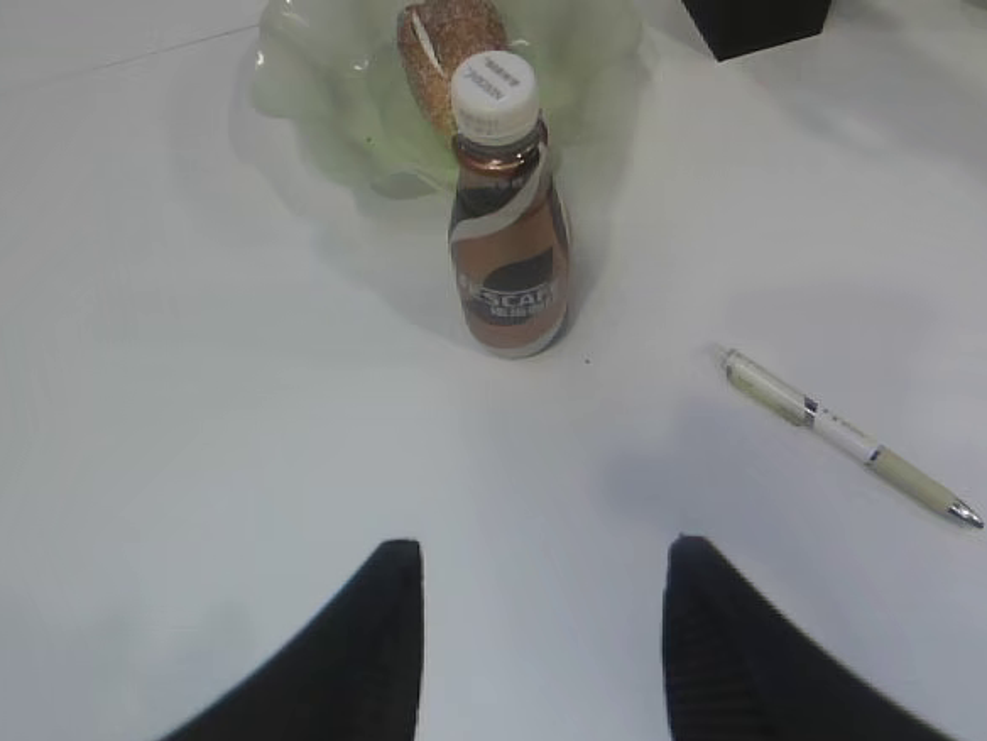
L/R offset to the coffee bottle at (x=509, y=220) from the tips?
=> Roughly 0.4 in left.
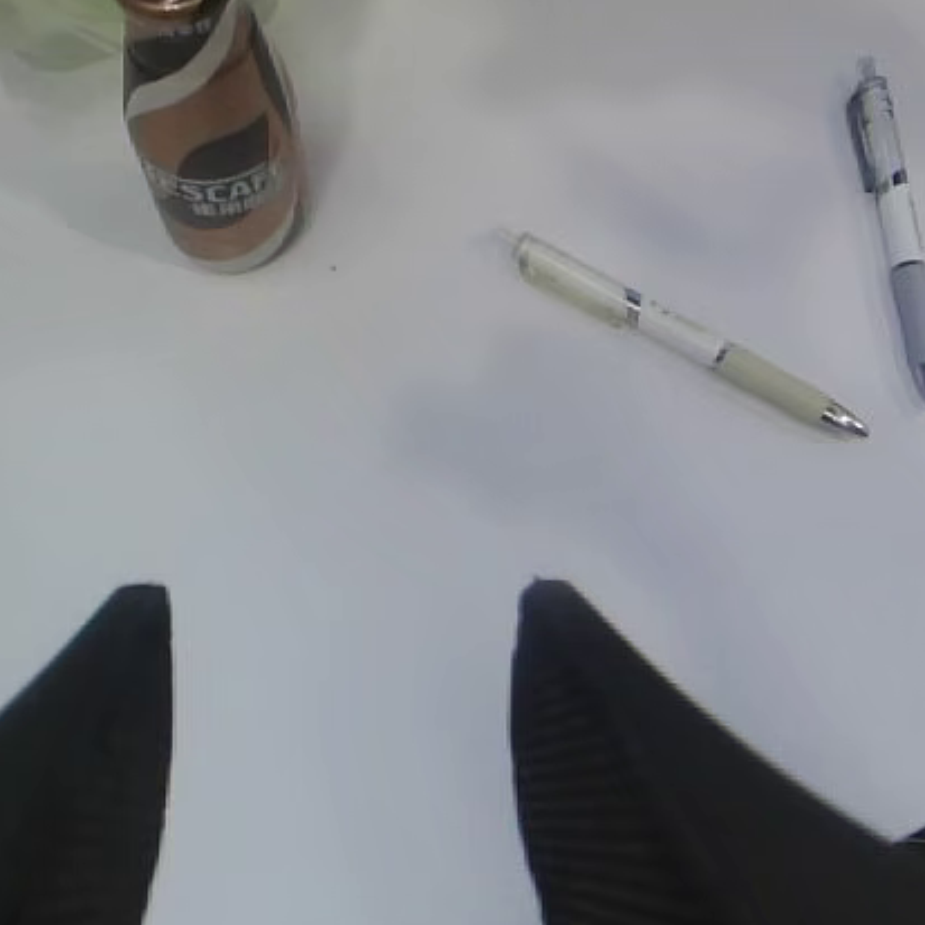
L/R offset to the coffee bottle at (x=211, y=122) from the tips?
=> Roughly 1.5 in left.
